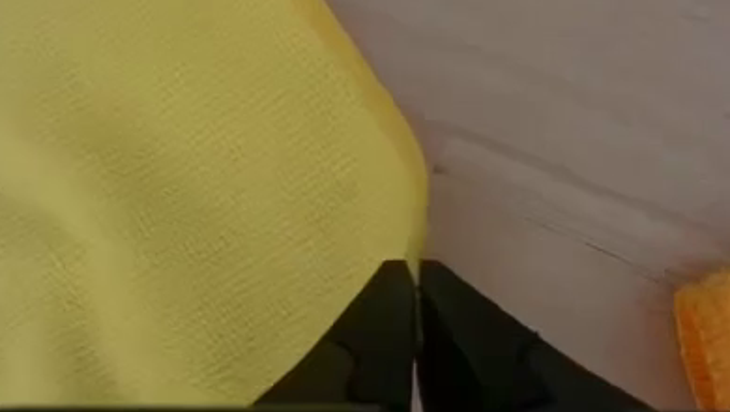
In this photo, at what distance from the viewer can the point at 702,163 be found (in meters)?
0.115

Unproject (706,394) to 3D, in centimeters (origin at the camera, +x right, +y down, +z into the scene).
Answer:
(6.3, 3.5, 11.1)

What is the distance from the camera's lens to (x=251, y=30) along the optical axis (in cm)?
12.5

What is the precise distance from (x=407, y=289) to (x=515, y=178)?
0.126 ft

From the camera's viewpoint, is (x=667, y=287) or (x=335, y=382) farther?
(x=667, y=287)

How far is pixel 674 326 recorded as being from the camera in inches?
4.55

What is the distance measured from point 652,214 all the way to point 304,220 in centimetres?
6.8

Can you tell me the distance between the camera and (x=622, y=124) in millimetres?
116

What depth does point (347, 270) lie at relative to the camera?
0.124m

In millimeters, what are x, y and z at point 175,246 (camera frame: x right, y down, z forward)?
(-40, 8, 128)

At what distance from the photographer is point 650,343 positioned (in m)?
0.116

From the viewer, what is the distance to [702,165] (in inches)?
4.54

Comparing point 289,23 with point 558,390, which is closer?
point 558,390

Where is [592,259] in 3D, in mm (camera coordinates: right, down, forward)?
(44, 10, 116)

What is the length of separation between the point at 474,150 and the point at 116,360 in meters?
0.086

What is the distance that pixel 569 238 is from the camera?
0.116m

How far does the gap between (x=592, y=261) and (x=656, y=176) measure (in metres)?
0.020

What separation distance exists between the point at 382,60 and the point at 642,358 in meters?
0.076

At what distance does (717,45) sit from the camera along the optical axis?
0.378 ft
